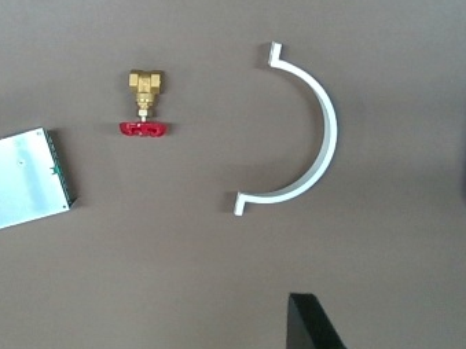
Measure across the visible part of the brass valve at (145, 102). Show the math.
Real size ~ 5.3 cm
Edges: (145, 72), (145, 120)
Apparent size = 120 - 72 = 48 px
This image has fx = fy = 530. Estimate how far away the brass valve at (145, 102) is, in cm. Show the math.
Distance = focal length * real size / apparent size = 530 * 5.3 / 48 = 58.5 cm
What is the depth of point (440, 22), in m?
0.58
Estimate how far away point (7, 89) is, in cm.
62.2
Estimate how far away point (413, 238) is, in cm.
62.4
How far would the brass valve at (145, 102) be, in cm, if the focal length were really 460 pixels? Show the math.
Distance = focal length * real size / apparent size = 460 * 5.3 / 48 = 50.8 cm
